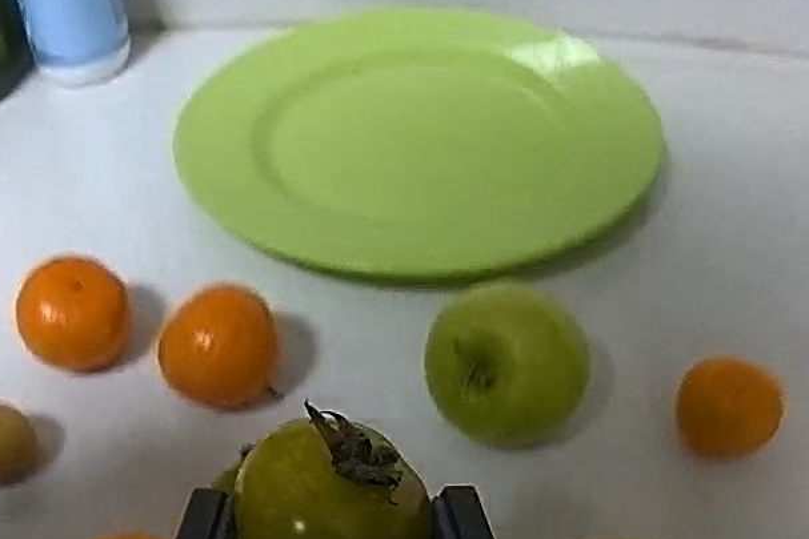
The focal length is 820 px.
the green apple located at 504,363 aperture needed (centimeters) ... 4.9
measured depth of the small mandarin located at 728,403 (centimeters) ... 22.7
Euclidean distance the small mandarin located at 728,403 to the yellow-green persimmon located at 335,530 (centimeters) ... 16.8
the yellow-green persimmon located at 335,530 vs the green plate located at 417,141 farther ... green plate
